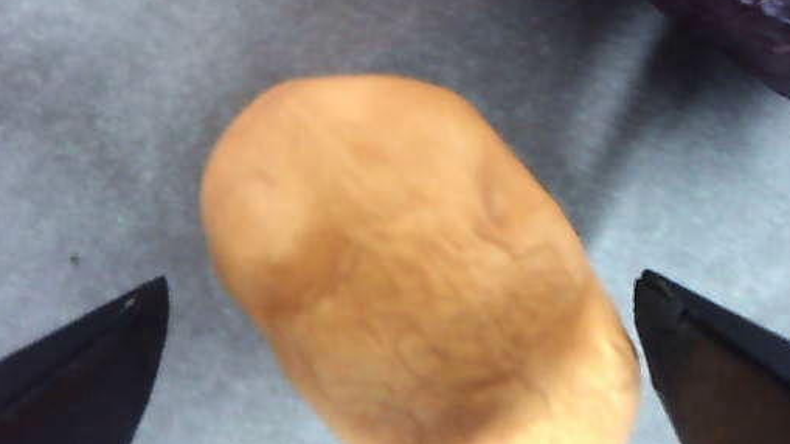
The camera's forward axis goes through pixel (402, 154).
1. hey, could you tell me where the tan potato is compared to the gripper's fingertips? i'd like x, y, z in mm, with the camera's axes being x right, y down, z forward.
[3, -5, -25]
